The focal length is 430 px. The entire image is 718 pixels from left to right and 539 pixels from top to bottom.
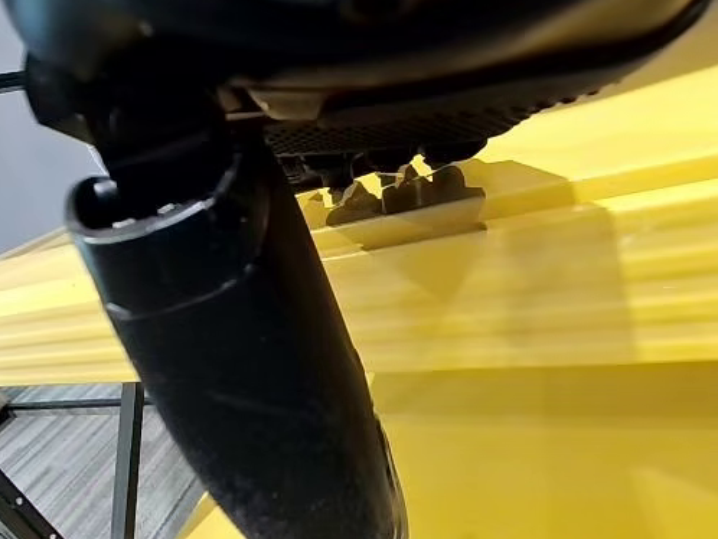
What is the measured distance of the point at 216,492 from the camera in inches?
2.77

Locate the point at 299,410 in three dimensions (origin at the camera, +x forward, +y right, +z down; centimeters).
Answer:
(6.7, -0.9, 2.2)

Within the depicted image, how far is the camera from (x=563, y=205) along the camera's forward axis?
0.308 feet

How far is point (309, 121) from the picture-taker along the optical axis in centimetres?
6.3

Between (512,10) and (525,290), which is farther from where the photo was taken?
(525,290)

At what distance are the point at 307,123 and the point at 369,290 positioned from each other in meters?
0.055

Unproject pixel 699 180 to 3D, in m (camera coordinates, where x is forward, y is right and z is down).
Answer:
(0.085, 0.064, -0.017)

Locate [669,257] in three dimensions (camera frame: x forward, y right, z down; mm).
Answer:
(86, 59, -2)

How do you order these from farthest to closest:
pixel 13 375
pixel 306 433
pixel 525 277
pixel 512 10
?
pixel 13 375
pixel 525 277
pixel 306 433
pixel 512 10

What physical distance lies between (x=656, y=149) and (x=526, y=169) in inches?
1.02

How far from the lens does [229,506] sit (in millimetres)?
72

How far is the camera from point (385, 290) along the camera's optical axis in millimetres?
109

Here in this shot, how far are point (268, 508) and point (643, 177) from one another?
93 mm

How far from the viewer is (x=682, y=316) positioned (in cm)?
8.8

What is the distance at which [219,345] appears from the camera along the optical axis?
6.0 centimetres

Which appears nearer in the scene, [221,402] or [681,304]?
[221,402]

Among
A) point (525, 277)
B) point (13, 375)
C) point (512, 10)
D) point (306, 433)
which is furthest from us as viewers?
point (13, 375)

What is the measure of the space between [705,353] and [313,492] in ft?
0.263

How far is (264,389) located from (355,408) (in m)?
0.017

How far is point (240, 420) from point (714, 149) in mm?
100

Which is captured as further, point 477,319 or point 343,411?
point 477,319

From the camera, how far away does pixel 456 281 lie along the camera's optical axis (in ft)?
0.333

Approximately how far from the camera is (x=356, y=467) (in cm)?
7.4
